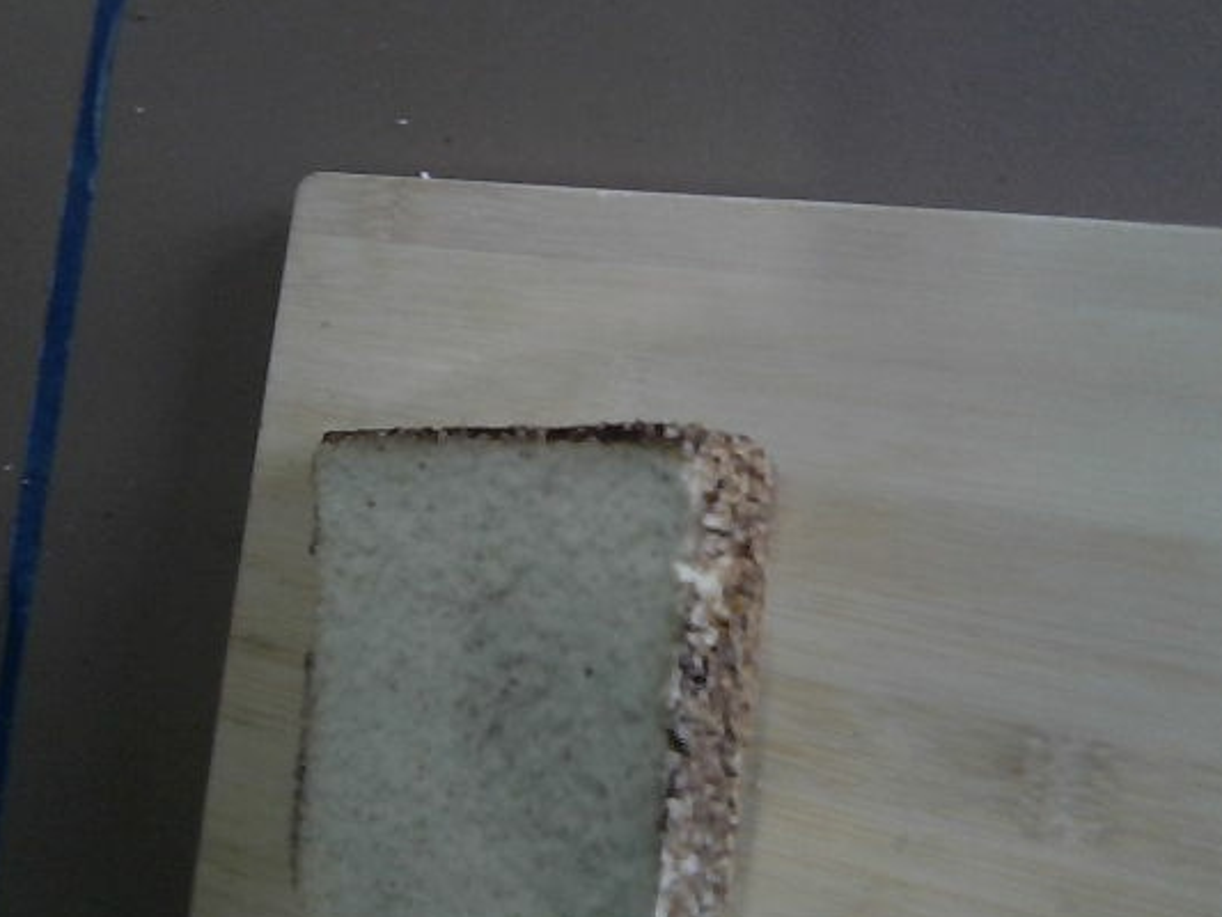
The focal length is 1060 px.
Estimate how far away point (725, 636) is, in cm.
17.7
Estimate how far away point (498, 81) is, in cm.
25.4
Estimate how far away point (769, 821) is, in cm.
20.6
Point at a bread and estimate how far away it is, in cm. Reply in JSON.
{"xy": [537, 617], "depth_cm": 16.9}
